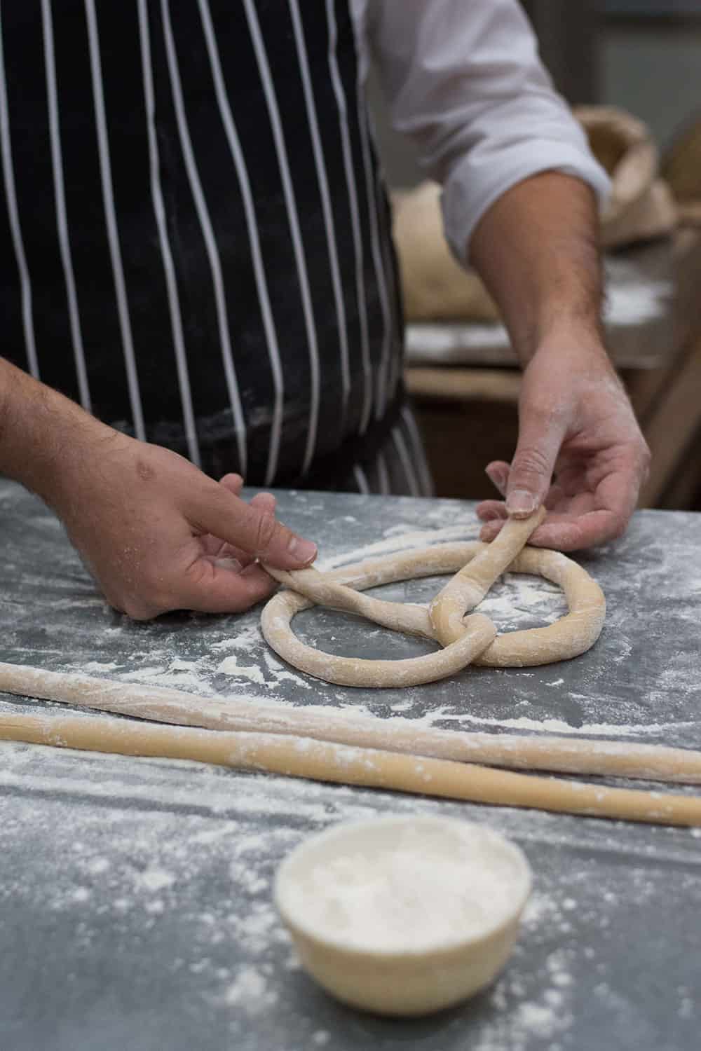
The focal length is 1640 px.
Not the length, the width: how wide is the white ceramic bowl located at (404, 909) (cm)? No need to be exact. 11 centimeters
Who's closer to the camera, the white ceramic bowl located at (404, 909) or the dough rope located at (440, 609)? the white ceramic bowl
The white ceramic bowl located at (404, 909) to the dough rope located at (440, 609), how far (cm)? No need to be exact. 32 centimeters
